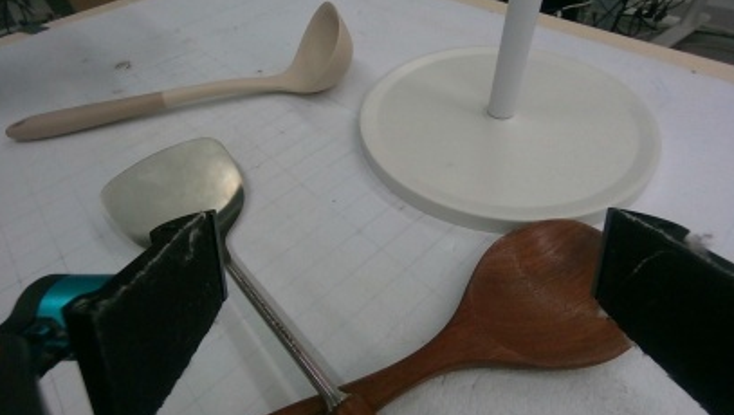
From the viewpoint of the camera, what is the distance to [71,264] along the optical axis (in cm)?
23.6

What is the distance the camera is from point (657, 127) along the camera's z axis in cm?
26.5

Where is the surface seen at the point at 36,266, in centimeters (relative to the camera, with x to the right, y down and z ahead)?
(-20.2, 3.6, 23.7)

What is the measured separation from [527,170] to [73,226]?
0.976 feet

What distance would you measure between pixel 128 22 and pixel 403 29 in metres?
0.35

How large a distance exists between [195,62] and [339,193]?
25.4 cm

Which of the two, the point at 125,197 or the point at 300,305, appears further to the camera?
the point at 125,197

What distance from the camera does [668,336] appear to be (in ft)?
0.23

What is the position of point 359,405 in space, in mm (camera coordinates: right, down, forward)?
(-3, 80, 159)

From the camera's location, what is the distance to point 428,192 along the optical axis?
24.0 cm

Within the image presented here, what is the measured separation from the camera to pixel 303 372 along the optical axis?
18.1cm

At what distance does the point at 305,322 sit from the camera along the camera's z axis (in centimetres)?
20.0

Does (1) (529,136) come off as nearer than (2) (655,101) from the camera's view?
Yes

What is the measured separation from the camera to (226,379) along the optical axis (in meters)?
0.18

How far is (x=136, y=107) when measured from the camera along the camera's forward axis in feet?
1.07

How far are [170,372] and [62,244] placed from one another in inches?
9.48

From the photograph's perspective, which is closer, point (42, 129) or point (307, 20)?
point (42, 129)

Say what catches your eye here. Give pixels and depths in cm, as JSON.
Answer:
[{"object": "thin-handled shiny steel spatula", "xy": [177, 186], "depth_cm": 26.6}, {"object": "reddish-brown wooden spoon", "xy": [523, 327], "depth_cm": 17.6}]
